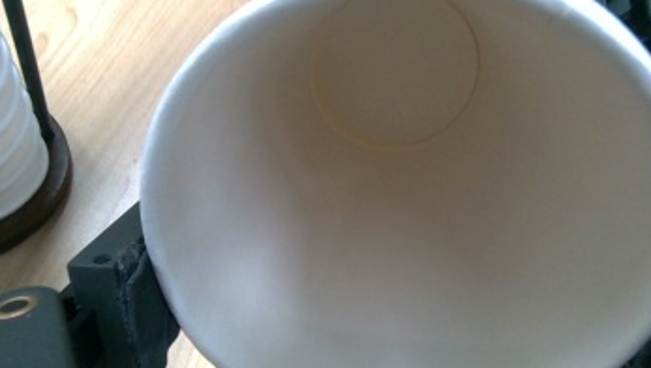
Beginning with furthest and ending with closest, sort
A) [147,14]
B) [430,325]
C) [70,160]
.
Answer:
1. [147,14]
2. [70,160]
3. [430,325]

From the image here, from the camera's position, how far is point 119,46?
0.283m

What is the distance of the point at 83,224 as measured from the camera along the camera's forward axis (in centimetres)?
20.7

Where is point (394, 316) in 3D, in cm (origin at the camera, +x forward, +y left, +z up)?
(8.2, -1.4, -2.7)

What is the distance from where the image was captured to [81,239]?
203 mm

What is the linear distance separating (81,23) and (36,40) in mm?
32

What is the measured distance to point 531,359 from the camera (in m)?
0.066

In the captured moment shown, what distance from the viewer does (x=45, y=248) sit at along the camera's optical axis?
7.68 inches

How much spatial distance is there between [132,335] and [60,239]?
17.3 cm

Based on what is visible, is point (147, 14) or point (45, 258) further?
point (147, 14)

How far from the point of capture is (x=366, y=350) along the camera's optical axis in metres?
0.078

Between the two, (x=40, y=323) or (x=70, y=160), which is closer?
(x=40, y=323)

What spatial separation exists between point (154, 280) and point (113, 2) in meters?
0.313

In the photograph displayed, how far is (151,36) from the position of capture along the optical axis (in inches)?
11.73

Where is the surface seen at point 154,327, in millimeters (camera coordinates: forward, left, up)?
(66, 28, -24)

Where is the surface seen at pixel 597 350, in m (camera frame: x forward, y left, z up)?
(0.059, -0.040, -0.025)

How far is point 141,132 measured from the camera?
249 mm

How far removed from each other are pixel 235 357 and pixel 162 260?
22 mm

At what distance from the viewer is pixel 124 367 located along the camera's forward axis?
6.2cm

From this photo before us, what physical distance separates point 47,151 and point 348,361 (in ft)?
0.682

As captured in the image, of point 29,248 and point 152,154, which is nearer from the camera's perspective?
point 152,154

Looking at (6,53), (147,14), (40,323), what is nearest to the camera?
(40,323)
